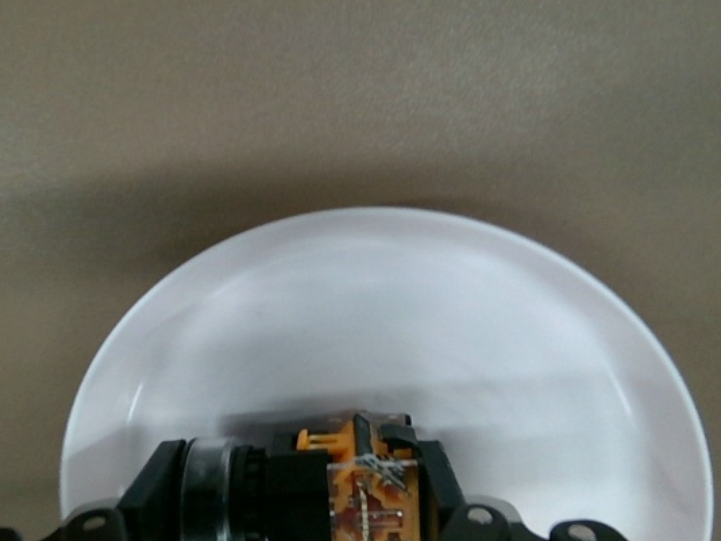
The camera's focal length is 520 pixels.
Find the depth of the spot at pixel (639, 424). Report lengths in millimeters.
152 millimeters.
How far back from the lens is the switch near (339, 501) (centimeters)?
13.4 centimeters.
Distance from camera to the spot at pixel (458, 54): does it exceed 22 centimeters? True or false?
False.
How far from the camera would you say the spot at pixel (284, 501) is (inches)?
5.1 inches.
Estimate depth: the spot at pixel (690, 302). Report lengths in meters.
0.153 meters.
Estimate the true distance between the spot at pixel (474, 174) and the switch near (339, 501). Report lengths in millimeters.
94 millimeters.
